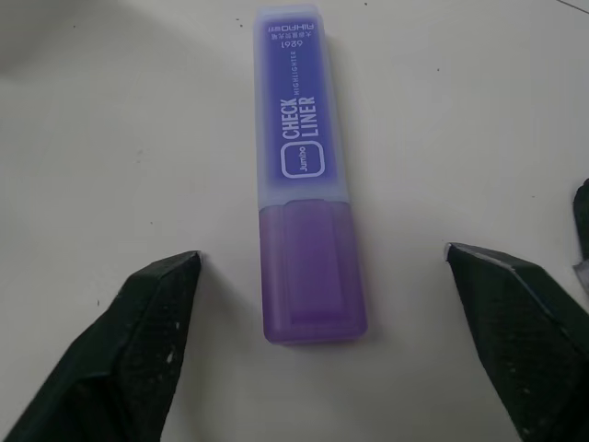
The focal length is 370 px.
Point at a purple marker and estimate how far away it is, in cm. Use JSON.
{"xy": [311, 281], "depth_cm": 8.4}
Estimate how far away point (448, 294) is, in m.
0.10
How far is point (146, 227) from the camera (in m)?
0.11
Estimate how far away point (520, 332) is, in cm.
6.9
